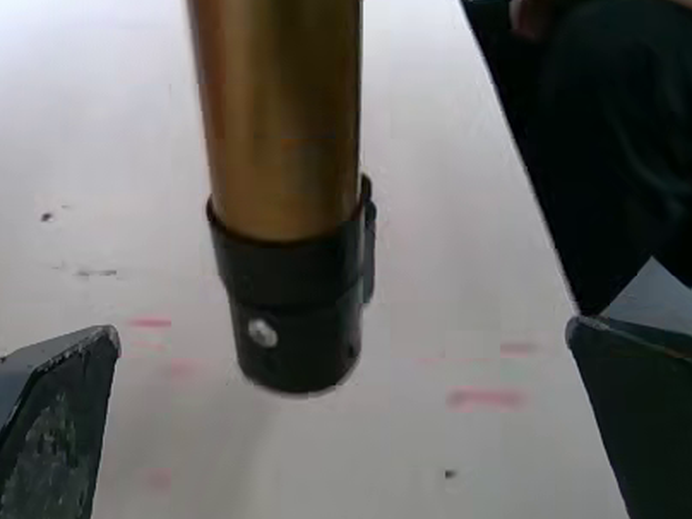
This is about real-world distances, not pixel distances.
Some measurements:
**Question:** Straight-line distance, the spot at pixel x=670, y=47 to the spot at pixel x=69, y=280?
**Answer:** about 528 millimetres

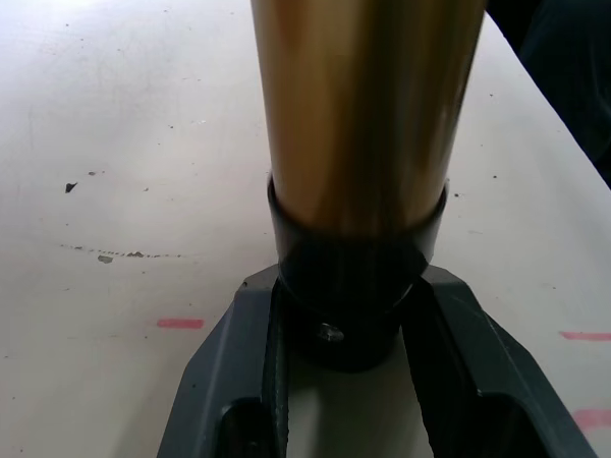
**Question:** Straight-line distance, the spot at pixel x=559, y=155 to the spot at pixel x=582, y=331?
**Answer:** about 76 millimetres

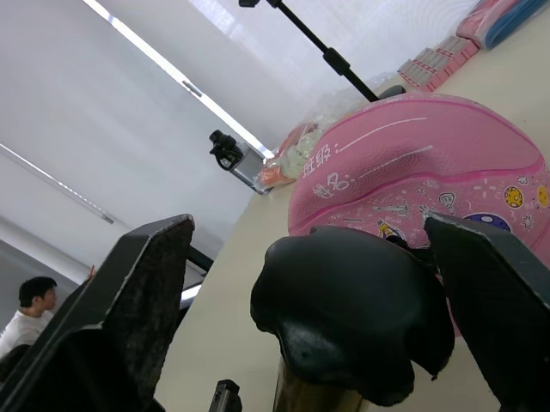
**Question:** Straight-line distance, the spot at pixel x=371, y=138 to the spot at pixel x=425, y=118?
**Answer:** about 31 millimetres

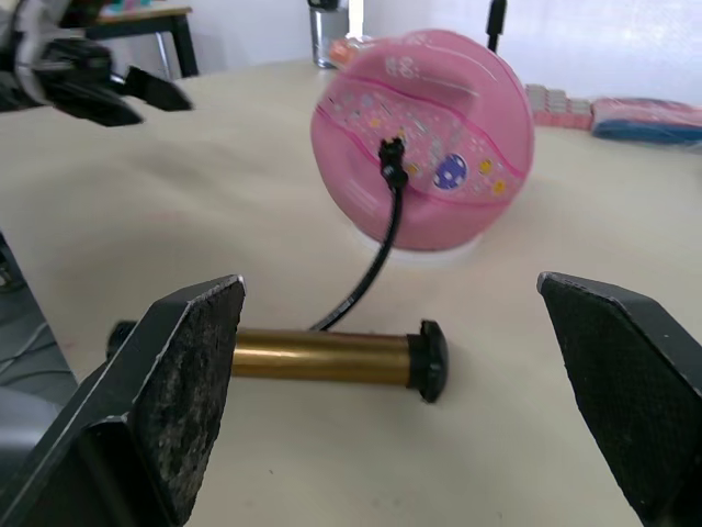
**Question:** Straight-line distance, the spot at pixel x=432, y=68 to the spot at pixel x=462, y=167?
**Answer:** about 74 millimetres

